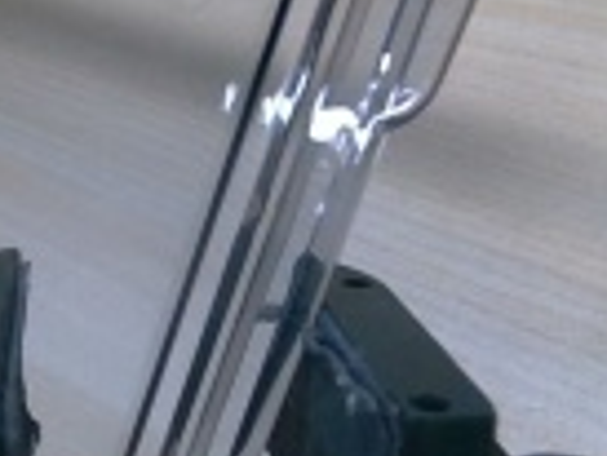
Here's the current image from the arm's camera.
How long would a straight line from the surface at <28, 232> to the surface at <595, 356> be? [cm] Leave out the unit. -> 9.6
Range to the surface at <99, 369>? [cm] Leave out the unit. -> 15.7
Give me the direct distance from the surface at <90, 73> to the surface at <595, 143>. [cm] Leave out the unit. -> 9.2
